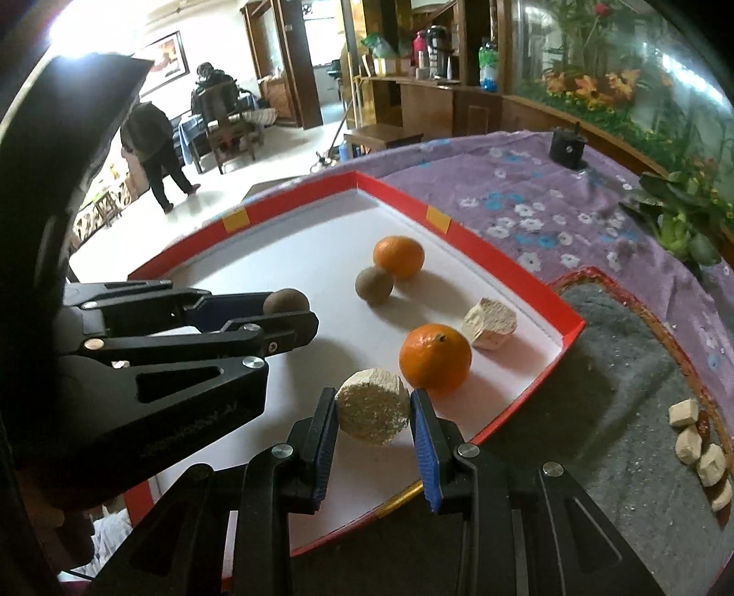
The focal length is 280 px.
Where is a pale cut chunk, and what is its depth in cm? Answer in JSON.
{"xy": [372, 406], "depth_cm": 10.6}
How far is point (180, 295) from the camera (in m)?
0.115
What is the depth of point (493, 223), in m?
0.239
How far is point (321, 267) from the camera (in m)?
0.204
